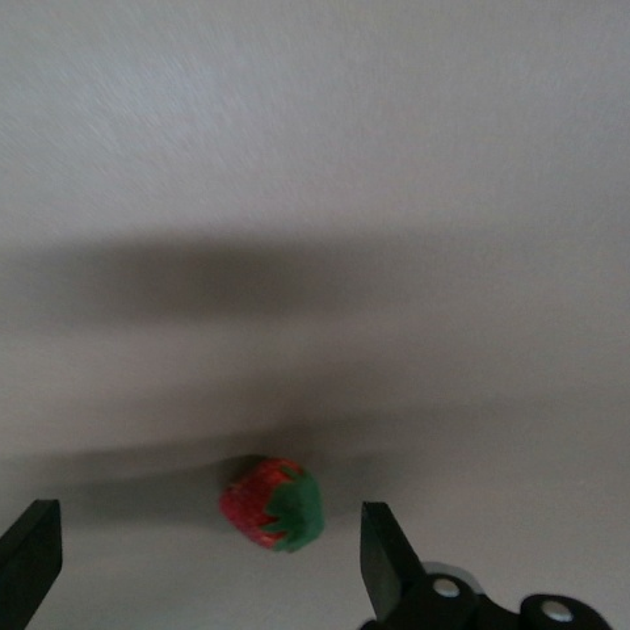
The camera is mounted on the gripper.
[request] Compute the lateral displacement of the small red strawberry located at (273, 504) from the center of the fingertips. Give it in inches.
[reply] 0.8in to the right
